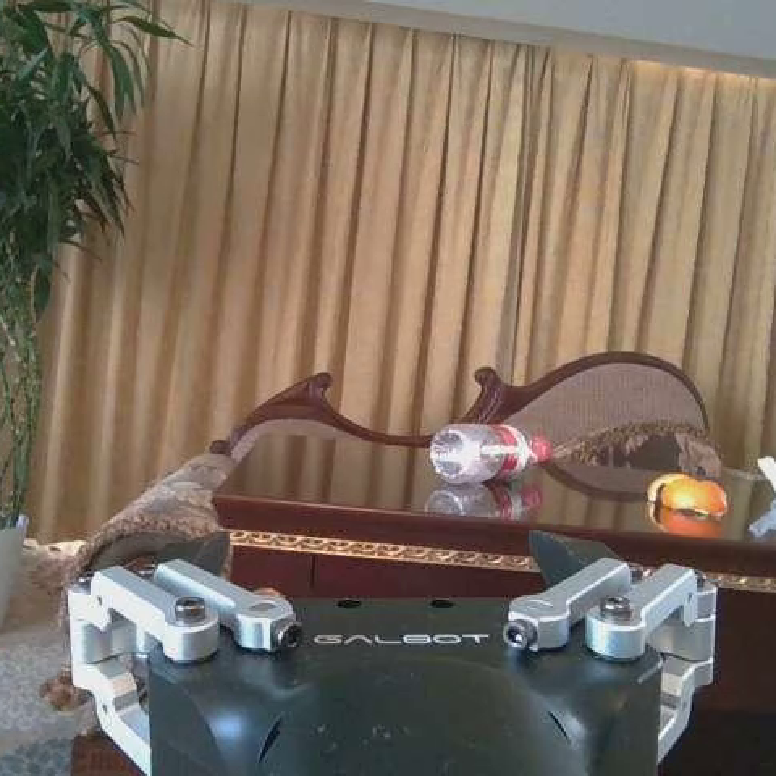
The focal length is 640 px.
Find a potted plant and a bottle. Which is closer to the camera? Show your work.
Potted plant: pixel (2, 133), depth ≈ 174.3 cm
Bottle: pixel (466, 451), depth ≈ 66.4 cm
Depths: 66.4 < 174.3
Answer: bottle
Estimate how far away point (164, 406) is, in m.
2.626
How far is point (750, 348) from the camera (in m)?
2.741
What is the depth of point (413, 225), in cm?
262.6
